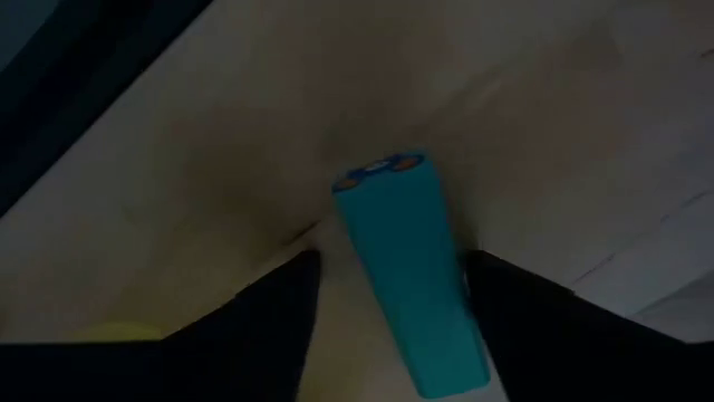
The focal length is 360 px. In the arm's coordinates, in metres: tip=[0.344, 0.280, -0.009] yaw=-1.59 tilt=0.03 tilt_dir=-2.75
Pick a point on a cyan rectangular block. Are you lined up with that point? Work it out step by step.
Cyan rectangular block: at (412, 274)
Where the gripper would land: (395, 264)
Offset right in the image ~ 0.002 m
Offset up in the image ~ 0.009 m (measured in the arm's xy plane; from this camera angle, the point appears below the landing spot)
Image right, in the arm's axes = (cos(yaw), sin(yaw)) = (cos(-1.59), sin(-1.59)) = (-0.019, -1.000)
Image up, in the arm's axes = (-sin(yaw), cos(yaw)) = (1.000, -0.019)
Move = offset right * image right + offset up * image up = 0.002 * (-0.019, -1.000) + 0.009 * (1.000, -0.019) = (0.009, -0.002) m
New position = tip + move = (0.344, 0.280) + (0.009, -0.002) = (0.353, 0.278) m
Length of the move = sqrt(0.009**2 + (-0.002)**2) = 0.009 m
Lined up (within 0.02 m)? 0.009 < 0.02, so yes
